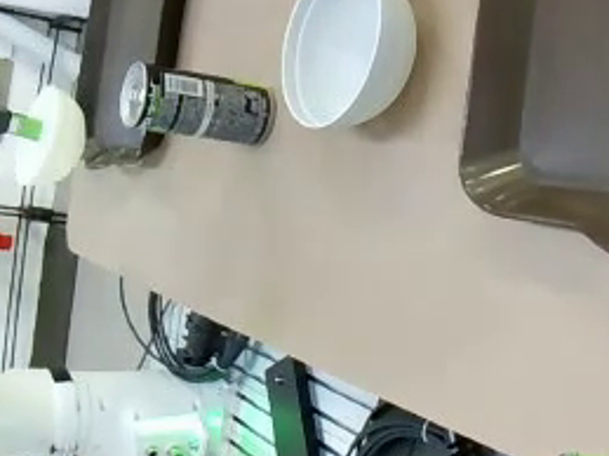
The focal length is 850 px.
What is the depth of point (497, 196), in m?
0.431
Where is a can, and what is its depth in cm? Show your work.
Pixel: (184, 104)
Edge pixels: (120, 92), (270, 120)
Size in the image = √((270 - 120)² + (120 - 92)²) = 153 px
Physical size ≈ 12.2 cm
Distance = focal length × physical size / size in the image = 850 × 12.2 / 153 = 67.8 cm
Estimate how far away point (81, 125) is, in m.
0.951
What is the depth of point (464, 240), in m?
0.478
